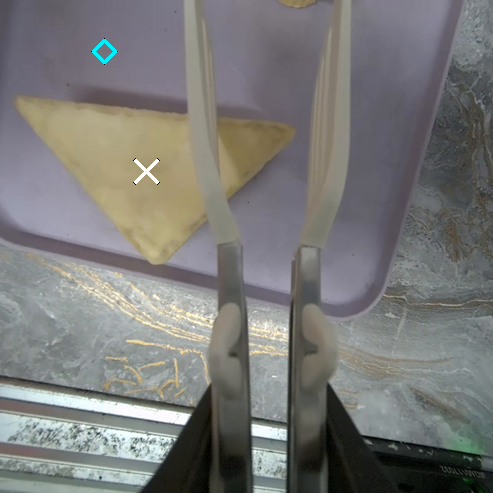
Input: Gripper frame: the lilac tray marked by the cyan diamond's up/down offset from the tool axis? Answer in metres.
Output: 0.109m up
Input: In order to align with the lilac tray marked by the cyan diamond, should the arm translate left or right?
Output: Left
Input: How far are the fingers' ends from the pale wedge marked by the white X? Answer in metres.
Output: 0.113m
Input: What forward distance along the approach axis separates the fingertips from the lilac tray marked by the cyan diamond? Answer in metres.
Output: 0.138m
